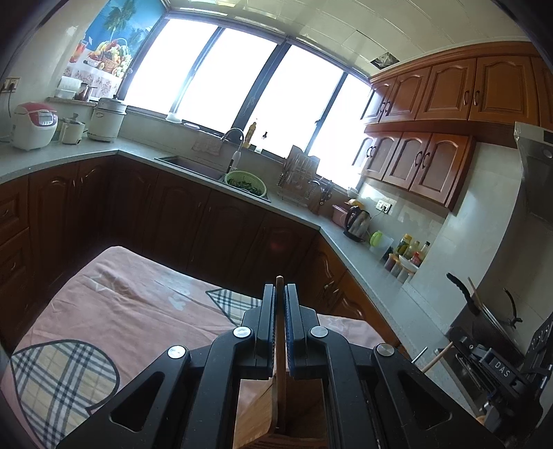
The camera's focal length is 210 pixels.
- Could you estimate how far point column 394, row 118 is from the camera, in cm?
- about 135.8 cm
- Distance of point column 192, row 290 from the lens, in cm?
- about 42.9 cm
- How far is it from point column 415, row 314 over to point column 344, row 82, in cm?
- about 223.7 cm
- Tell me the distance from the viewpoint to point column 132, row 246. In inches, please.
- about 52.6 in
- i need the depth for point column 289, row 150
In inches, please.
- about 72.7 in
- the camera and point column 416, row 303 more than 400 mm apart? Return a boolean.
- true
